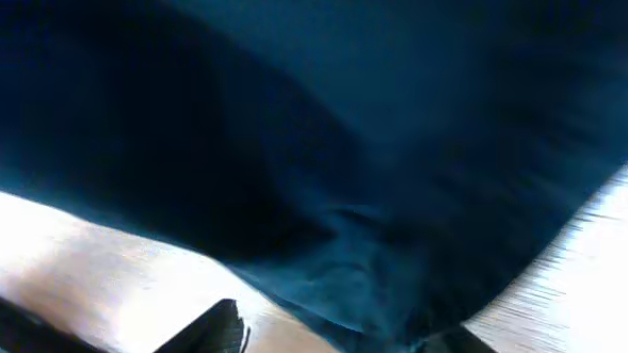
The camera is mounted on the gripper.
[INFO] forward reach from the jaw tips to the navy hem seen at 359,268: 15 mm
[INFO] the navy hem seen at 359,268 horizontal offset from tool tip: right: 11 mm
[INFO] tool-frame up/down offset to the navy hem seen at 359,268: up: 6 mm
